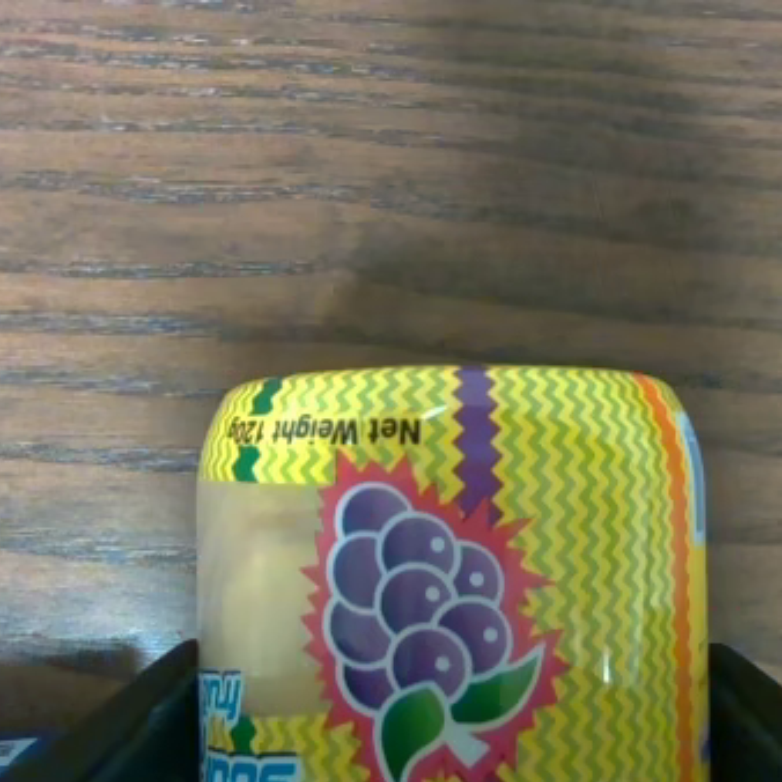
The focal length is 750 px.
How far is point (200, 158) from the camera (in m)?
0.12
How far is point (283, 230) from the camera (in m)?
0.12
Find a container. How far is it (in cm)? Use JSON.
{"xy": [452, 510], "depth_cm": 6.6}
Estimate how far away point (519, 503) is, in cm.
6.6
